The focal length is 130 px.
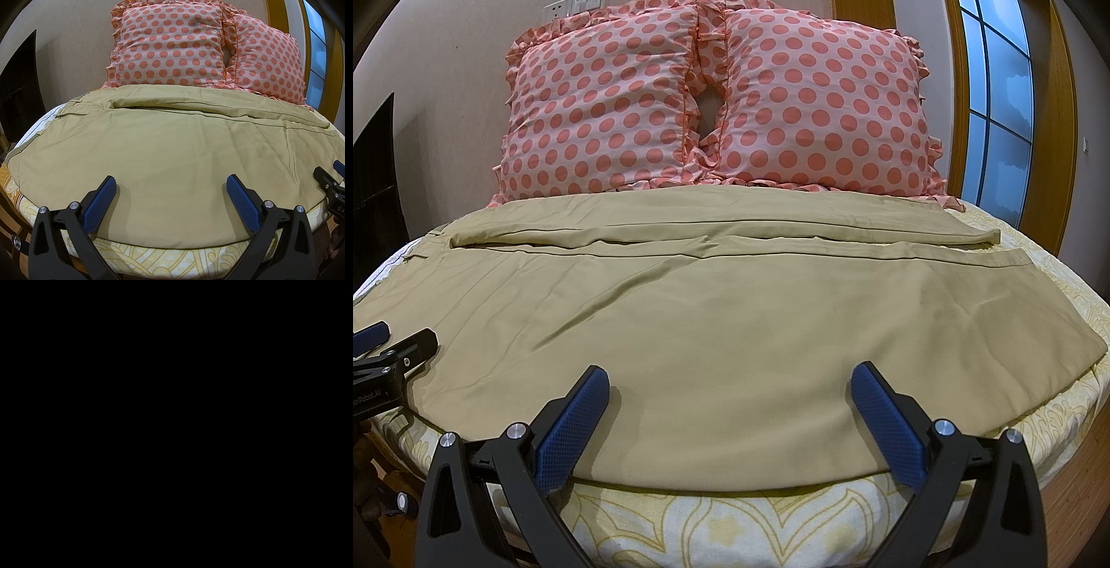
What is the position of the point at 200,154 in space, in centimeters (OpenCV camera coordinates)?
(3.4, 1.5, 15.3)

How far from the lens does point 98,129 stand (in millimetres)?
199

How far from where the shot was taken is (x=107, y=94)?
14.07 inches

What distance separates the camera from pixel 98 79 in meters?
0.554

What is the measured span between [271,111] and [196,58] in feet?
0.994

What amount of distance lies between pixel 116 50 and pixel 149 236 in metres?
0.625

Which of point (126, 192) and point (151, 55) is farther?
point (151, 55)

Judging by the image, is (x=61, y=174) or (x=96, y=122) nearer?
(x=61, y=174)

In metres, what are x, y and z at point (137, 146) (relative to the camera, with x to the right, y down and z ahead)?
(-0.043, 0.007, 0.166)

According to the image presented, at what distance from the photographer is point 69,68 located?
1.648 ft

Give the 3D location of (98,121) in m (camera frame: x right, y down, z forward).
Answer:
(-0.135, -0.038, 0.220)

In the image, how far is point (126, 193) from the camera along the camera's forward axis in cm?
10.8

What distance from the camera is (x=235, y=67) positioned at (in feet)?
1.416

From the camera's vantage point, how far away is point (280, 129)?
7.34 inches

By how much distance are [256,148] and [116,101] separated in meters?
0.267

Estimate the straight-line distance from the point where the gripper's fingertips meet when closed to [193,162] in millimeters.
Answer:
30

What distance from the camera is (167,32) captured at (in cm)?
35.9

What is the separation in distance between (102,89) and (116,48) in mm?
216

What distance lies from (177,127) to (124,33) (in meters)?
0.478

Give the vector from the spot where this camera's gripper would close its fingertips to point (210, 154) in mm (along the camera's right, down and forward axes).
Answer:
(47, -19, 22)

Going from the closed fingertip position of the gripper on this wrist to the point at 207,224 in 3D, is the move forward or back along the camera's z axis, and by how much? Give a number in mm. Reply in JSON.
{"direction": "back", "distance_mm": 47}

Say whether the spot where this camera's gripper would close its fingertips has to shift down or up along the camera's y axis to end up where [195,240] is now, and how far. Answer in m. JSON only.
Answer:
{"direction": "down", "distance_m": 0.036}

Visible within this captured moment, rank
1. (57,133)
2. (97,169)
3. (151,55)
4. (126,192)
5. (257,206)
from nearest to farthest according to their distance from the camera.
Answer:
(257,206) → (126,192) → (97,169) → (57,133) → (151,55)

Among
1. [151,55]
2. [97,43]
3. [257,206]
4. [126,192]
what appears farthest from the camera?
[97,43]

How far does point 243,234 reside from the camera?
7.2cm

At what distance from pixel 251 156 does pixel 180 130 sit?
103mm

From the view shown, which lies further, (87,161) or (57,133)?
(57,133)
